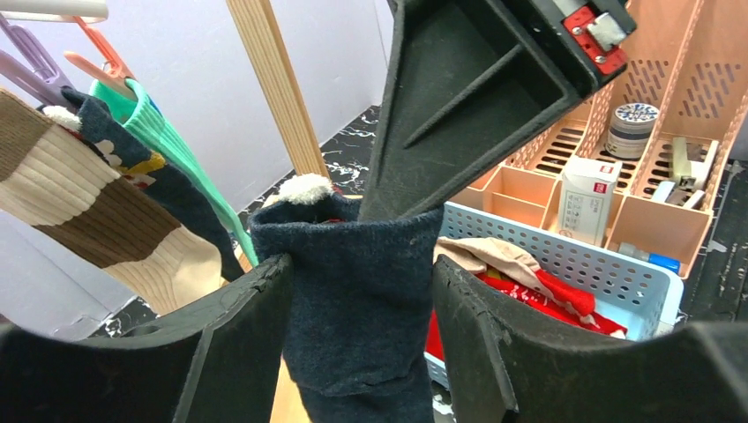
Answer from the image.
The vertical direction in the picture that takes the purple clip near (40, 81) to the brown-and-beige sock is down.
Sideways direction for the orange clip near (113, 75) to reach alignment with the gripper, in image terms: right.
The sideways direction that takes the gripper toward the purple clip near (40, 81) is left.
Horizontally, the brown-and-beige sock falls on this side of the gripper in the photo: left
